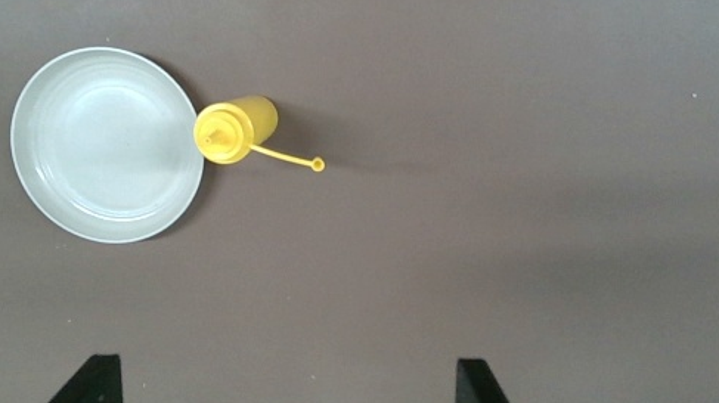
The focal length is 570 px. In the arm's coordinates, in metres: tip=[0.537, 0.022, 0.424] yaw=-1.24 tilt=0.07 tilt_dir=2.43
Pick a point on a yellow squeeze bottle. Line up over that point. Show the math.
Yellow squeeze bottle: at (231, 130)
Going straight down, the gripper lands at: (342, 158)
Gap right in the picture ≈ -0.079 m
Gap up in the picture ≈ 0.043 m
Picture right, in the arm's axes = (cos(yaw), sin(yaw)) = (cos(-1.24), sin(-1.24)) = (0.325, -0.946)
Picture up, in the arm's axes = (-sin(yaw), cos(yaw)) = (0.946, 0.325)
Move = gap right * picture right + gap up * picture up = -0.079 * (0.325, -0.946) + 0.043 * (0.946, 0.325) = (0.015, 0.089) m
Target = tip + move = (0.537, 0.022) + (0.015, 0.089) = (0.552, 0.111) m
Distance to move = sqrt(0.015^2 + 0.089^2) = 0.090 m
Lined up to begin with (within 0.02 m)? 0.090 >= 0.02, so no
